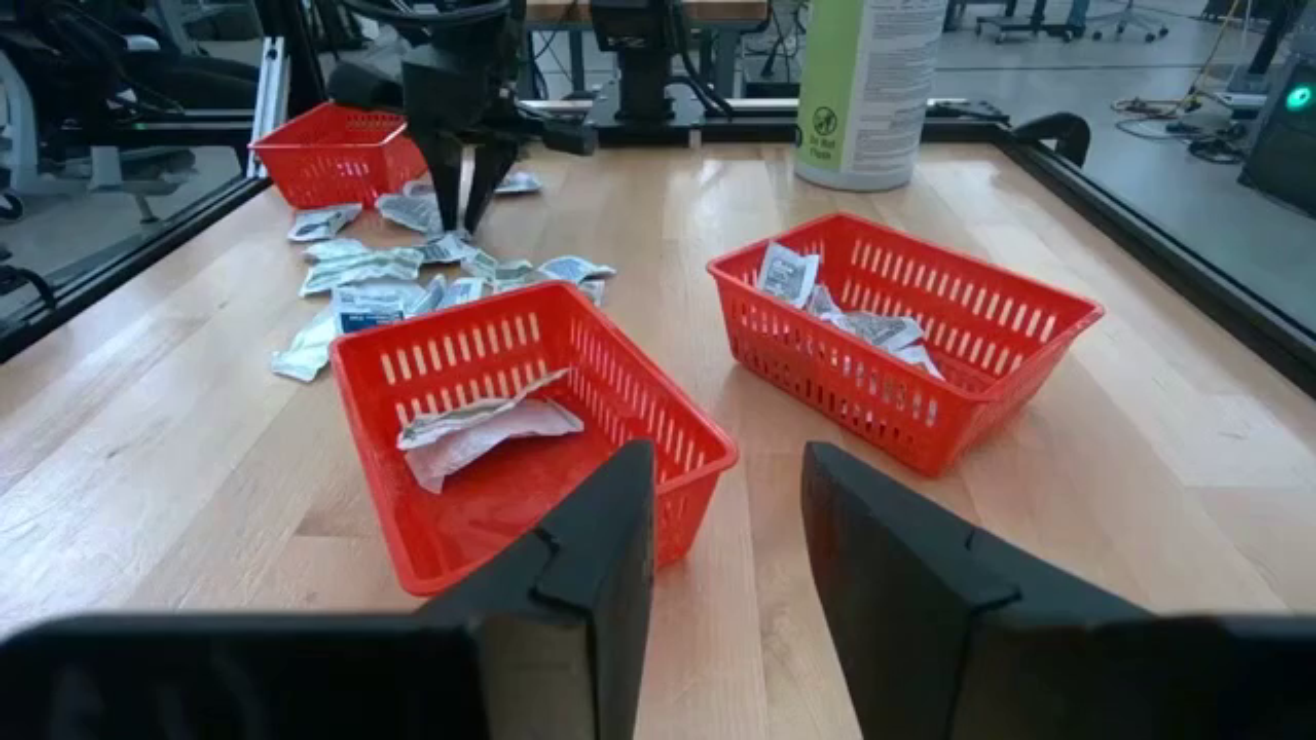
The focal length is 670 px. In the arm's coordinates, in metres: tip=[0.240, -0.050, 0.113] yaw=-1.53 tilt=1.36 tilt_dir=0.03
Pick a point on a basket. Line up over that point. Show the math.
Basket: pixel (1002, 321)
Going straight down, the gripper lands: below the picture
Error right in the picture: about 0.163 m
Error up in the picture: about 0.208 m
Picture right, in the arm's axes = (cos(yaw), sin(yaw)) = (cos(-1.53), sin(-1.53)) = (0.041, -0.999)
Picture up, in the arm's axes = (-sin(yaw), cos(yaw)) = (0.999, 0.041)
Move = error right * picture right + error up * picture up = 0.163 * (0.041, -0.999) + 0.208 * (0.999, 0.041) = (0.214, -0.154) m
Target = tip + move = (0.240, -0.050) + (0.214, -0.154) = (0.454, -0.204) m
Distance to move = sqrt(0.214^2 + (-0.154)^2) = 0.264 m
Lined up before moving (within 0.02 m)? 0.264 >= 0.02, so no
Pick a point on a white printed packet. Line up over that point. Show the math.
White printed packet: pixel (788, 274)
Going straight down, the gripper lands: below the picture
Error right in the picture: about 0.059 m
Error up in the picture: about 0.235 m
Picture right, in the arm's axes = (cos(yaw), sin(yaw)) = (cos(-1.53), sin(-1.53)) = (0.041, -0.999)
Picture up, in the arm's axes = (-sin(yaw), cos(yaw)) = (0.999, 0.041)
Move = error right * picture right + error up * picture up = 0.059 * (0.041, -0.999) + 0.235 * (0.999, 0.041) = (0.237, -0.049) m
Target = tip + move = (0.240, -0.050) + (0.237, -0.049) = (0.477, -0.099) m
Distance to move = sqrt(0.237^2 + (-0.049)^2) = 0.242 m
Lined up before moving (within 0.02 m)? 0.242 >= 0.02, so no
